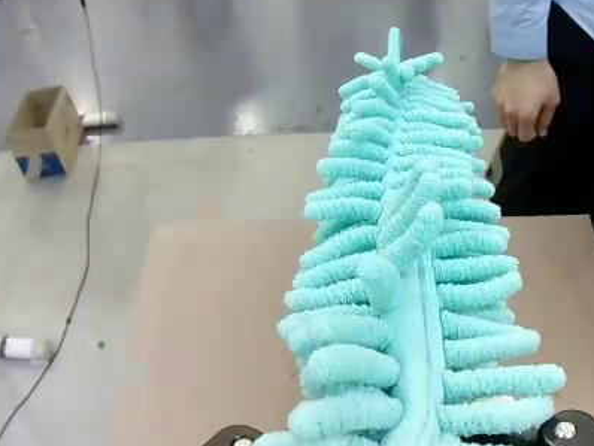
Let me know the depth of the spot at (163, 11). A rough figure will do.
253 centimeters

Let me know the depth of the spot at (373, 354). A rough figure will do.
11 centimeters

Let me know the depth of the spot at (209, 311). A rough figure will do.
42 centimeters

